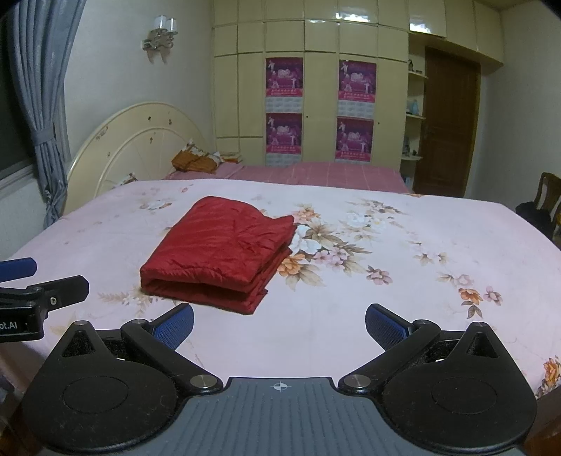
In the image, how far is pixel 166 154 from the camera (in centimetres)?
178.7

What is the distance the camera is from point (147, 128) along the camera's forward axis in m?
1.499

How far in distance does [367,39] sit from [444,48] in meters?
1.031

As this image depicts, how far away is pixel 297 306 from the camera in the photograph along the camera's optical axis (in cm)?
39.0

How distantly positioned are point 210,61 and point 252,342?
2777mm

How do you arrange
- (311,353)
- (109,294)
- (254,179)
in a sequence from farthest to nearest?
(254,179) > (109,294) > (311,353)

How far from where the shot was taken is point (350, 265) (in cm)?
48.6

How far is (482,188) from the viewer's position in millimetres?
2546

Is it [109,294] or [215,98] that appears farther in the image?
[215,98]

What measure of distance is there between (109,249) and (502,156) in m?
3.382

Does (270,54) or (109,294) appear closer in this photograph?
(109,294)

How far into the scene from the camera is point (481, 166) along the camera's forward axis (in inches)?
99.47

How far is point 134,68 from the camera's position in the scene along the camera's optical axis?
1236mm

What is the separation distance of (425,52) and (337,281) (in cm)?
320.3

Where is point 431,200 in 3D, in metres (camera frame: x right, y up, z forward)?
(0.524, 0.145, 0.823)

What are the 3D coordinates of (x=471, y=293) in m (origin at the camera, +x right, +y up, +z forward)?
(0.351, -0.096, 0.396)

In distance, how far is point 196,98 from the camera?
6.892 feet
